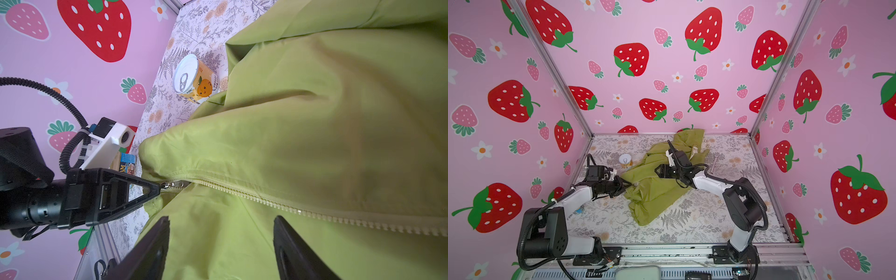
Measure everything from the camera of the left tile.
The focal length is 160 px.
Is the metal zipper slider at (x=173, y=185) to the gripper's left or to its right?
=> The metal zipper slider at (x=173, y=185)? left.
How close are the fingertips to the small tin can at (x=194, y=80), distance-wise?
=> I'd put it at 23.7 cm.
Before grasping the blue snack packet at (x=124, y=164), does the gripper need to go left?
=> Yes.
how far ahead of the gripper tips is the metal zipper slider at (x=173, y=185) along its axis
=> About 12.4 cm along the axis.
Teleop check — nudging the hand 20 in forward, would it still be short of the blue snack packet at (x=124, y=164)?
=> No.
